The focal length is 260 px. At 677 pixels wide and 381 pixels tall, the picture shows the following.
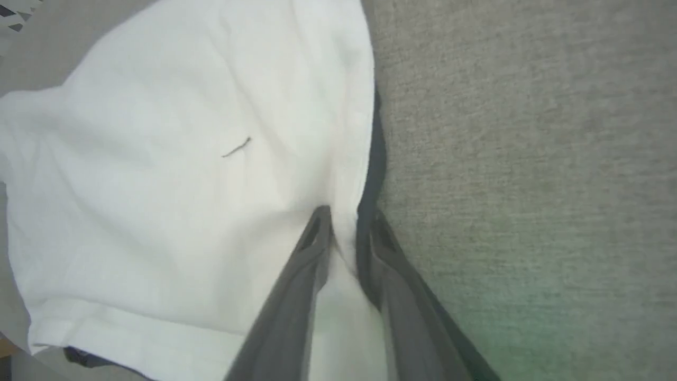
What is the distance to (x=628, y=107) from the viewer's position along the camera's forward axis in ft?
0.216

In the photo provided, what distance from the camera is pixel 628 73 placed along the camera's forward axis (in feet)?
0.216
